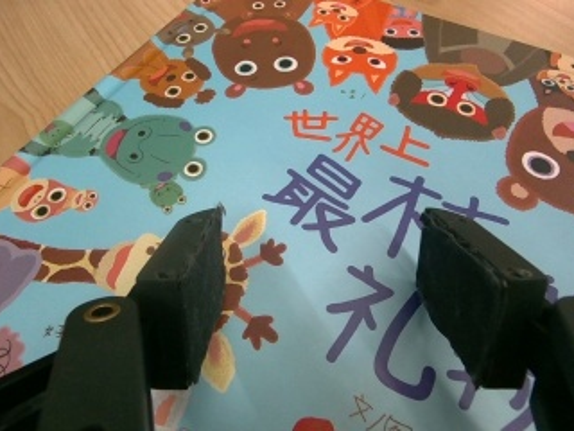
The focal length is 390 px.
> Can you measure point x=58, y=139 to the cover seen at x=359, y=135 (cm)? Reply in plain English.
~10.6 centimeters
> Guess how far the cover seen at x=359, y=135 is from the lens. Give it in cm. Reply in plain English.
Somewhere near 13.6 centimeters.
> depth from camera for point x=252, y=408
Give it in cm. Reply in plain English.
Approximately 9.2 centimeters.
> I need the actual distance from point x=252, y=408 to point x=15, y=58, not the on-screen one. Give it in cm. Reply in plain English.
~20.2 centimeters
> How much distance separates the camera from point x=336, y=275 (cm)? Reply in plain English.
Roughly 10.9 centimeters from the viewpoint.
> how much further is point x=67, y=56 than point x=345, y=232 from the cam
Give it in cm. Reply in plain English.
Point x=67, y=56 sits 7.6 centimeters further back.
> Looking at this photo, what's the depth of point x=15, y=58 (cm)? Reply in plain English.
Approximately 19.2 centimeters.
